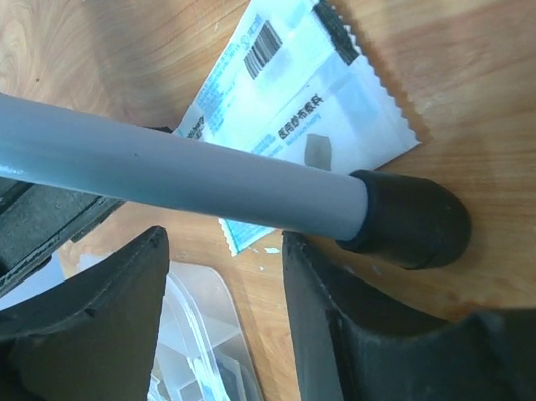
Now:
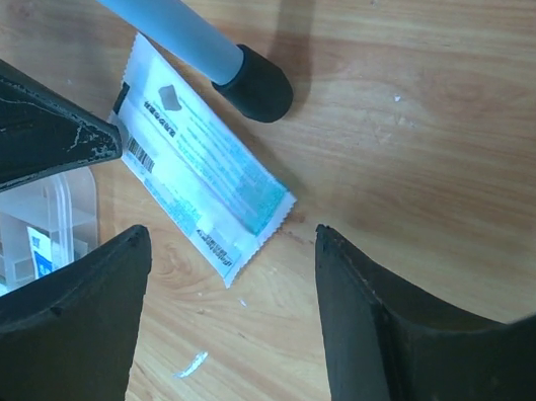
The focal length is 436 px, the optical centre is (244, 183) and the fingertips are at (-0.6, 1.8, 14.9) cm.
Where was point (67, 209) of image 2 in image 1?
[199, 325]
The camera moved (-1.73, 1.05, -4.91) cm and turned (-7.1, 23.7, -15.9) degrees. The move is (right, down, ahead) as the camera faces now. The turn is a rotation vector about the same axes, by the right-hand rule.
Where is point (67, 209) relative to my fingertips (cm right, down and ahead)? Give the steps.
Match in image 1: (199, 325)
Lens distortion: small
Corrected for the turn = (199, 325) rotated by (7.1, -23.7, 15.9) degrees = (-33, 238)
Parallax in x = -33 - 67 = -100 px
Pixels from centre = -33 - 244 = -277 px
Depth = (focal length * move right - pixels from centre * move ahead) / parallax = (436 * (-1.73) - (-277) * (-4.91)) / (-100) = (-754.28 - 1360.07) / (-100) = -2114.35 / (-100) = 21.1 cm
Right of the camera = (x - centre x) * depth / focal length = (67 - 244) * 21.1 / 436 = -8.6 cm
Down from the camera = (y - centre y) * depth / focal length = (209 - 183) * 21.1 / 436 = 1.3 cm
Offset = (right, down, depth) - fingertips = (-8.6, 1.3, 21.1) - (-0.6, 1.8, 14.9) = (-8.0, -0.5, 6.2) cm
Between the fingers? no
